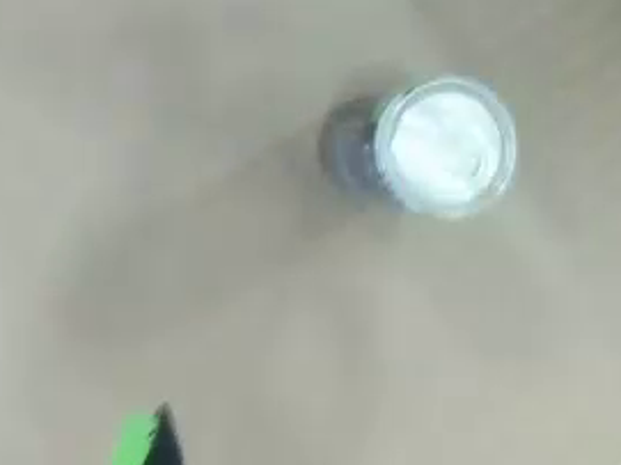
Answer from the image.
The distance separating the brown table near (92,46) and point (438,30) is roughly 7.5 inches.
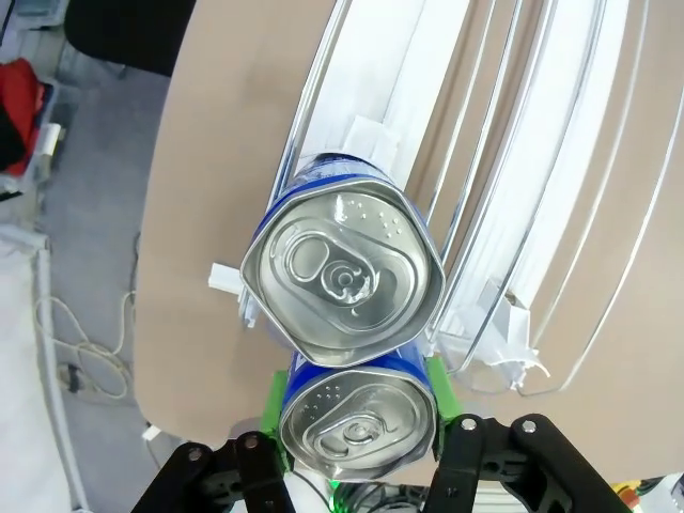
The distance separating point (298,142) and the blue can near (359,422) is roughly 6.4 inches.
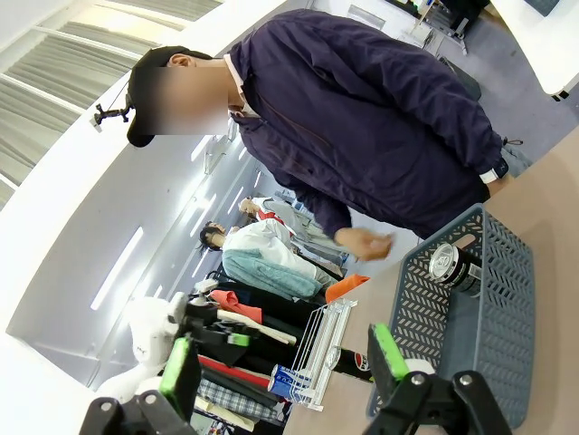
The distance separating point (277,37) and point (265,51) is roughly 1.4 inches.
